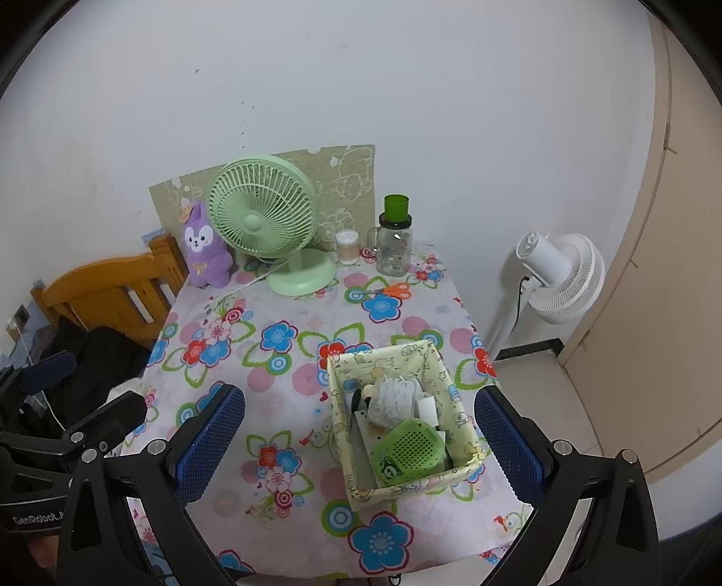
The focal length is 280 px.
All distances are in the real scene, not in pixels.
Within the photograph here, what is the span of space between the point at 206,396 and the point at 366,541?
364 mm

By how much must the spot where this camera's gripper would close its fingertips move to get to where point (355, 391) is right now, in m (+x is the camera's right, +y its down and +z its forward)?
(-0.006, 0.090, 0.281)

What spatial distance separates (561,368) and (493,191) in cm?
112.9

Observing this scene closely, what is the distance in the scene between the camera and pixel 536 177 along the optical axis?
2.059ft

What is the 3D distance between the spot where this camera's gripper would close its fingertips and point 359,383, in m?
0.30

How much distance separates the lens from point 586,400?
101.4 cm

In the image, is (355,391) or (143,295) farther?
(143,295)

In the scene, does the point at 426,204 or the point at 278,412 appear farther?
the point at 426,204

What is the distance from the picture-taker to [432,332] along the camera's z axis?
1.733 feet

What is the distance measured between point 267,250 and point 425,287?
355mm

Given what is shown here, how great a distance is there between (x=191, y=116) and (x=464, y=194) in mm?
725

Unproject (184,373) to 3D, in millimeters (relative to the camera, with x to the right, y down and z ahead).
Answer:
(-354, 131, 474)

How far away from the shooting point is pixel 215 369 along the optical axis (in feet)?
1.58

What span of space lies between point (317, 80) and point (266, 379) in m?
0.62

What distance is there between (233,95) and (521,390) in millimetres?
1565

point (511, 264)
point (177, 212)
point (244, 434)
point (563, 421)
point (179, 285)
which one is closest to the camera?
point (244, 434)

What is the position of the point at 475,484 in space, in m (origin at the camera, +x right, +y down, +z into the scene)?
(0.168, 0.253, 0.316)

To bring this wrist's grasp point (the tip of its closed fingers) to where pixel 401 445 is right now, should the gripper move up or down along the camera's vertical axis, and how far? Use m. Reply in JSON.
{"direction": "down", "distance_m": 0.136}

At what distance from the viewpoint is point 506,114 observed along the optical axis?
1.650 ft

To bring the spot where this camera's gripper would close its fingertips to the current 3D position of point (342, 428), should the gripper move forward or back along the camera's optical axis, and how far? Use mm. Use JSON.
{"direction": "forward", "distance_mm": 177}

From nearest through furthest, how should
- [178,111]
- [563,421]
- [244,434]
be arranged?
[244,434] < [178,111] < [563,421]

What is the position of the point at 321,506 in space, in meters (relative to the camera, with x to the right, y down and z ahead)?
(-0.052, 0.273, 0.310)

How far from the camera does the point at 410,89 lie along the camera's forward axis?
470 millimetres

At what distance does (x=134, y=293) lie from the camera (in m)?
0.74

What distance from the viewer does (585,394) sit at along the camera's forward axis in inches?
40.46

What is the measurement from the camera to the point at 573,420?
987 mm

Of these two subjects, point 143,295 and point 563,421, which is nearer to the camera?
point 143,295
